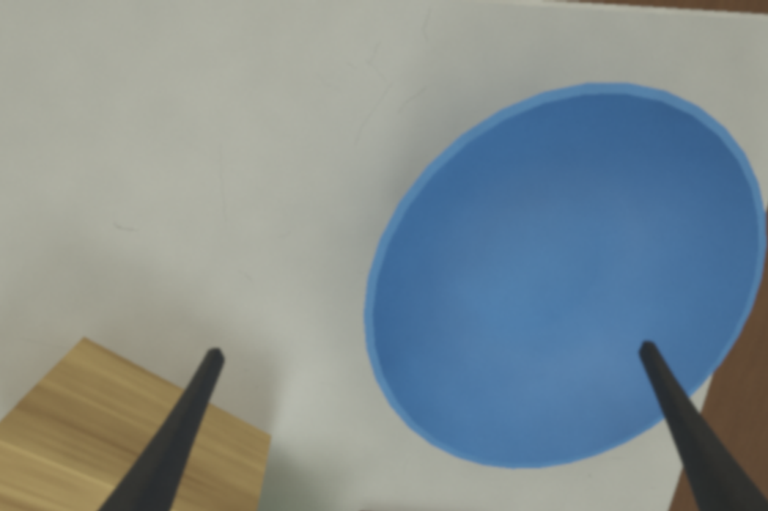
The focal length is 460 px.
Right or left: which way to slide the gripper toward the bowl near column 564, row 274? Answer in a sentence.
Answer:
Relative to my fingers, the bowl near column 564, row 274 is on my right.
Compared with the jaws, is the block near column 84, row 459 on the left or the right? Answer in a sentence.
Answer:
The block near column 84, row 459 is positioned to the gripper's left.
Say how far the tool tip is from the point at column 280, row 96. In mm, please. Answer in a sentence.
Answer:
From the fingertips, the distance to the point at column 280, row 96 comes to 106mm.
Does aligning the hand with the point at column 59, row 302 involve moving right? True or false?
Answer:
false
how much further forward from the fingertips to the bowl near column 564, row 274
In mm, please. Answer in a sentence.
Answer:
The approach depth from the fingertips to the bowl near column 564, row 274 is about 78mm.
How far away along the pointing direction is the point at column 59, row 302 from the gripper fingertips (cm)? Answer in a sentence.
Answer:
Ignoring sideways offset, the point at column 59, row 302 is ahead of the fingertips along the approach axis by 5.1cm.
